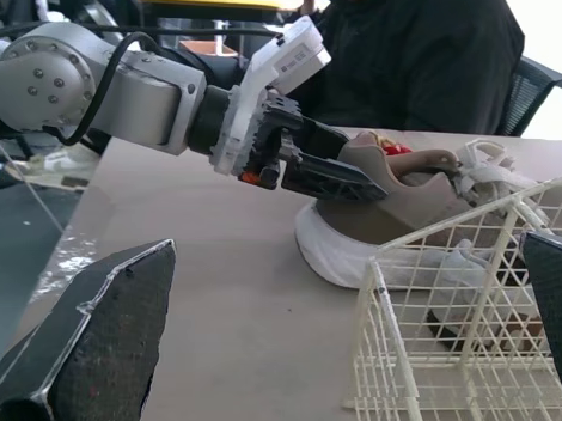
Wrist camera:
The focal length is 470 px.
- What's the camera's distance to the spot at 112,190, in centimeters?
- ~45.4cm
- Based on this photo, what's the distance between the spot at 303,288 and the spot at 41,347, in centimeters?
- ~30.3cm
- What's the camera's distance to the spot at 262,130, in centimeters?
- ~32.4cm
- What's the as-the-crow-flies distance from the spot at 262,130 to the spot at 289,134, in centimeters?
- ~2.0cm
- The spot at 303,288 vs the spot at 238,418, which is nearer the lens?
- The spot at 238,418
